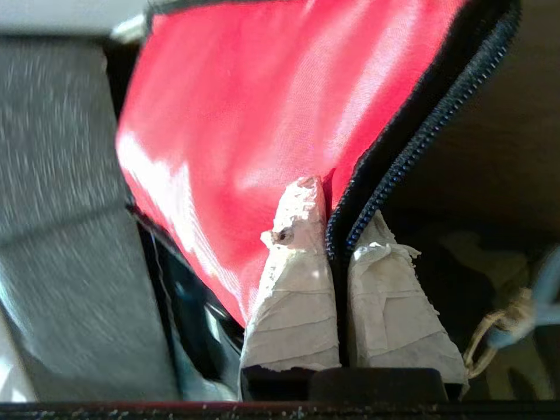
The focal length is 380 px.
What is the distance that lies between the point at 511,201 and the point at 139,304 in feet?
2.116

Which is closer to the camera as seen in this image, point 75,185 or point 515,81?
point 515,81

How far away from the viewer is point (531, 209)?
251 millimetres

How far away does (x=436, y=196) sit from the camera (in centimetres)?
30.1

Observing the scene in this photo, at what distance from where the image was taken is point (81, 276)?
0.633 m

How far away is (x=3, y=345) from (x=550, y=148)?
73.7 cm

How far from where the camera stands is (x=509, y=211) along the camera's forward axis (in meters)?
0.262

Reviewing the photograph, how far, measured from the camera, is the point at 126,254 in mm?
672

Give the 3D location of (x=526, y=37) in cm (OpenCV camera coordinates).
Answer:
(15.4, -10.8, 22.5)

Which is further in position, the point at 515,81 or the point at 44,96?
the point at 44,96

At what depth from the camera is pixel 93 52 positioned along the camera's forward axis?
1.806 ft

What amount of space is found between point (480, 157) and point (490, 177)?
0.054 feet

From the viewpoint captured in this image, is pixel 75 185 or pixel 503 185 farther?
pixel 75 185

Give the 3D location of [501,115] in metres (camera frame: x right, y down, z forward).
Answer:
(0.152, -0.065, 0.249)

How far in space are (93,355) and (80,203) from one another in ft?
0.923

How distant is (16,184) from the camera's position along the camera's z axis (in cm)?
52.7

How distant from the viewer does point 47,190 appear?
1.817 feet

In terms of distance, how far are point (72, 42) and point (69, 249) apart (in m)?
0.312

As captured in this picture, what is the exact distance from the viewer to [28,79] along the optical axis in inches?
20.14

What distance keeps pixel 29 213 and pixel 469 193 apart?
1.888 feet

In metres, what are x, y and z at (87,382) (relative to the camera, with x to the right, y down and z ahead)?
(-0.343, 0.309, 0.675)
